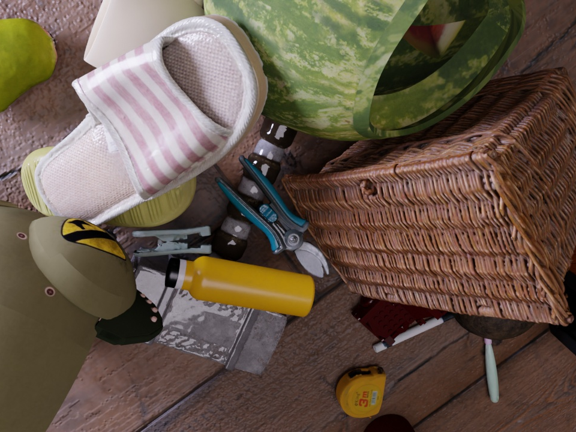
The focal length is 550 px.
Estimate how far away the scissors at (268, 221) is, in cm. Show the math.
Opposite edges: (240, 156), (328, 274)
Real span parallel to the image plane ≈ 14.7 cm
Apparent span = sqrt((328 - 240)^2 + (274 - 156)^2) = 147 px
Distance from the camera = focal length * real span / apparent span = 550 * 14.7 / 147 = 55.0 cm
